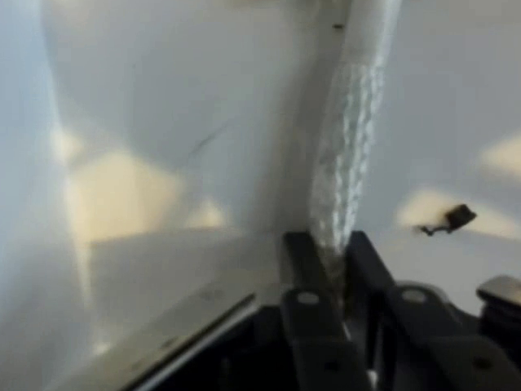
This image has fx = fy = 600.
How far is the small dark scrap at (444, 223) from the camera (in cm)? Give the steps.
True size ≈ 1.5 cm
Endpoints: (425, 234), (471, 210)
Size in pixels = √((471 − 425)² + (234 − 210)²) = 52 px
Depth = focal length × true size ÷ size in pixels = 600 × 1.5 ÷ 52 = 17.3 cm
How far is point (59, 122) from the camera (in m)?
0.170
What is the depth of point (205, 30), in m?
0.165
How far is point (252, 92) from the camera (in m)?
0.169
